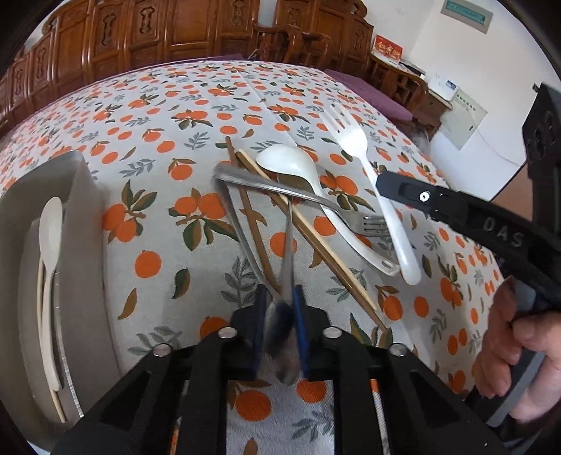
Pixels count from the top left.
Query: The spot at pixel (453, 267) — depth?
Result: Approx. 19.5 cm.
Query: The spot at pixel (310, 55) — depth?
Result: Approx. 62.6 cm.
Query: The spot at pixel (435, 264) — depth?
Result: Approx. 18.9 cm.
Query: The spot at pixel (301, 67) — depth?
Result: Approx. 50.5 cm.
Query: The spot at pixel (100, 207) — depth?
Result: Approx. 13.7 cm.
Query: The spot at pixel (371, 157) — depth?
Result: Approx. 26.6 cm.
